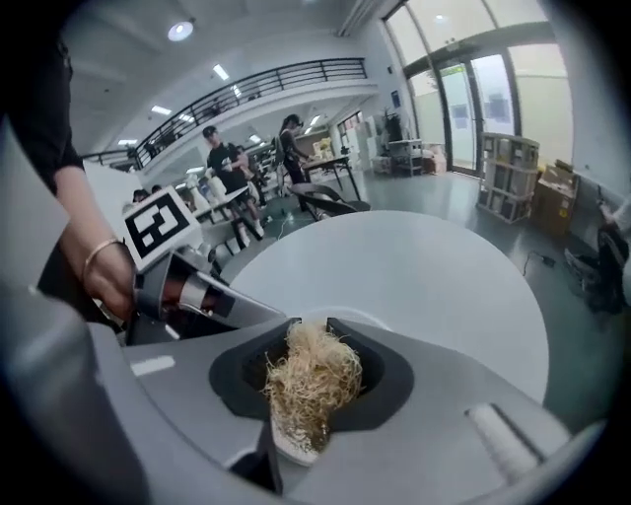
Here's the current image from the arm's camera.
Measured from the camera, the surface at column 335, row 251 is 11.4 in away.
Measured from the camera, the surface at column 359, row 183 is 133.2 in away.
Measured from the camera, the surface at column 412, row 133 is 115.5 in away.
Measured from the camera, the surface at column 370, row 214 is 13.7 in away.
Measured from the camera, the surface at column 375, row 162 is 145.8 in away.
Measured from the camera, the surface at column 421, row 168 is 106.0 in away.
